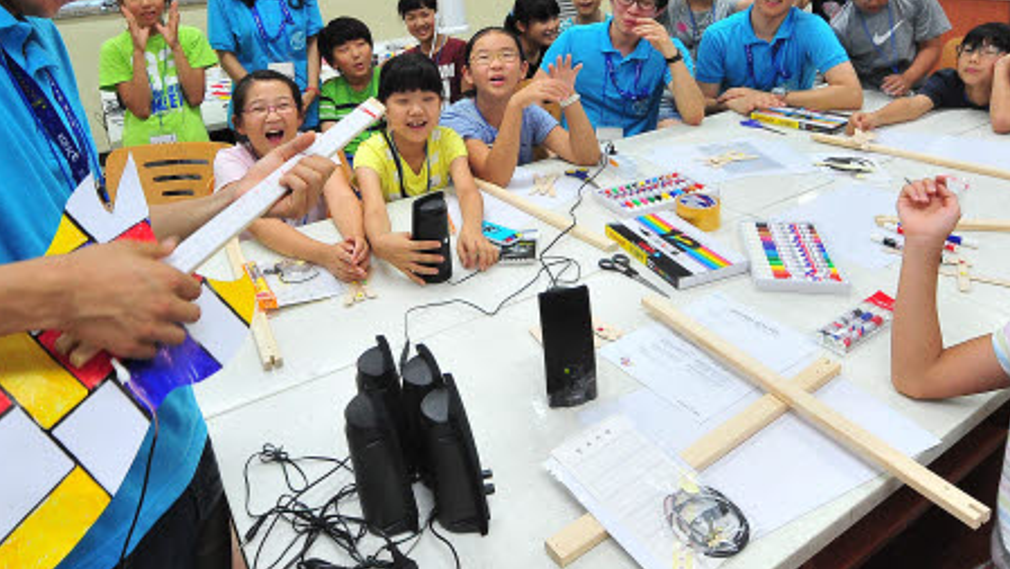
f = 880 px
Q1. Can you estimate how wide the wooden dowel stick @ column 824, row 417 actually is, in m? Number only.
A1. 0.023

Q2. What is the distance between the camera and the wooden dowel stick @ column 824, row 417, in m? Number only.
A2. 1.032

